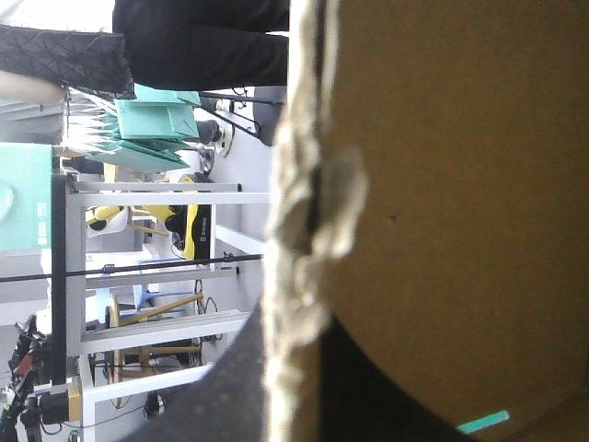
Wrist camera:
- Compare the depth of point (73,347) and point (175,50); which is closer to the camera?
A. point (73,347) B. point (175,50)
- B
- Compare the depth of point (235,38) and point (172,136); which is closer to the camera?
A. point (235,38) B. point (172,136)
- A
- Could you estimate how far point (28,173) is from the camera?
A. 2.76 m B. 4.76 m C. 1.60 m
- C
